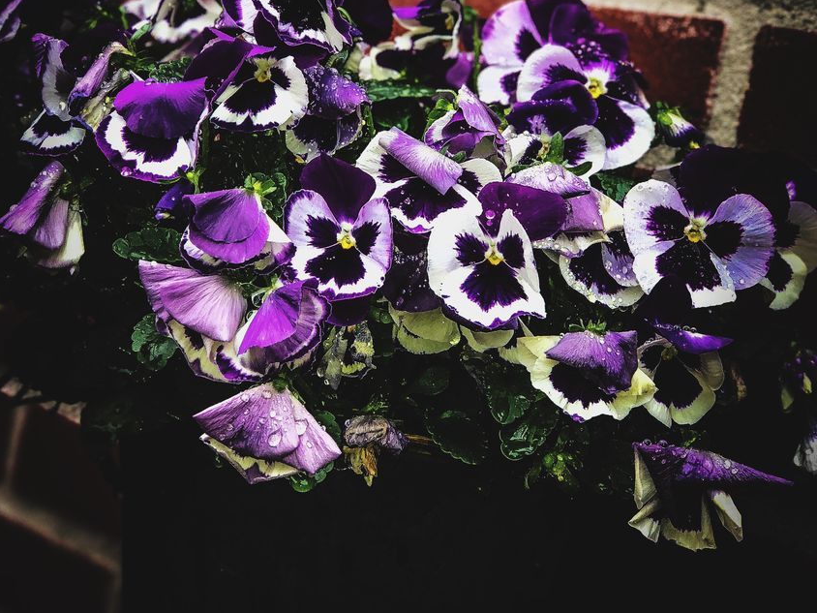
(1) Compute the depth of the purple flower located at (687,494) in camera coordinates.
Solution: Around 436 mm.
